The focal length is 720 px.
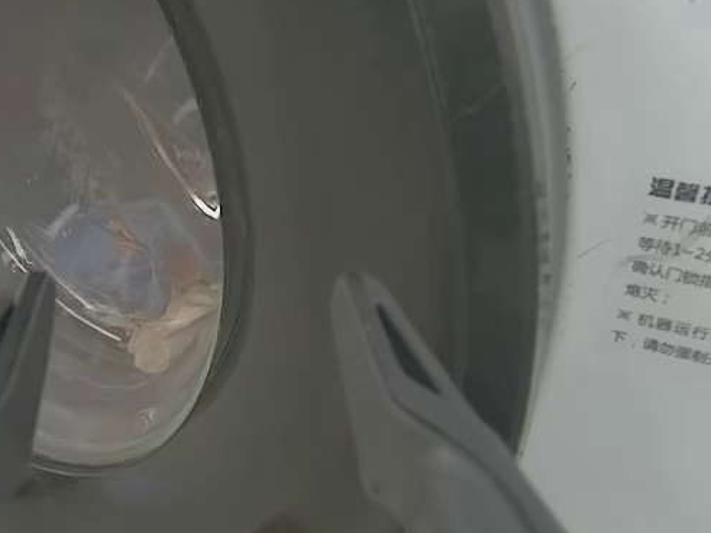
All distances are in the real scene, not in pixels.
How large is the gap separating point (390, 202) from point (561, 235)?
0.183ft

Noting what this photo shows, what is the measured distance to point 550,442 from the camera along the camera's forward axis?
0.719 feet

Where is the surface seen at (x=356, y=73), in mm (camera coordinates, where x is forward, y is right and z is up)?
(148, 1, 40)

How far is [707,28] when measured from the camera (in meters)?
0.161

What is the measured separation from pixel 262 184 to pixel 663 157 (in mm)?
89

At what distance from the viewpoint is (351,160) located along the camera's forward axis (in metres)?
0.158

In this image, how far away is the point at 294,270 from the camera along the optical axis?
0.180 m

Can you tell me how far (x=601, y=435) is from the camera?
0.697 ft

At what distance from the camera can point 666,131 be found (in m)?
0.173

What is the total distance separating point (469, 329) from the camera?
0.163 metres

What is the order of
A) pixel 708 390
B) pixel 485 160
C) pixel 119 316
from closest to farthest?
pixel 485 160 → pixel 708 390 → pixel 119 316

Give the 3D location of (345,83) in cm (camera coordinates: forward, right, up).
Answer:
(15.0, -0.2, 3.8)

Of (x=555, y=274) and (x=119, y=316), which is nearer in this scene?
(x=555, y=274)

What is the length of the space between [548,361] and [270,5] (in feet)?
0.392

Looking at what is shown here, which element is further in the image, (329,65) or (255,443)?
(255,443)

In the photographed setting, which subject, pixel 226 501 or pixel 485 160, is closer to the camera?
pixel 485 160

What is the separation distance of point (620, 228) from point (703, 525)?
3.23 inches

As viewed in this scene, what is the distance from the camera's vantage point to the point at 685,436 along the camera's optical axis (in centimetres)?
20.4

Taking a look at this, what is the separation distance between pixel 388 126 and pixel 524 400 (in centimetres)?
6.5

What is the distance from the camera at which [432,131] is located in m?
0.146

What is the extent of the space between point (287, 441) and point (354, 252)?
6.7 cm

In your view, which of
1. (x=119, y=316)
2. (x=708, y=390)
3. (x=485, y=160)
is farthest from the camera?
(x=119, y=316)

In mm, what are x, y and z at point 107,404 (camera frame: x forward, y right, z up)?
(338, -119, -69)
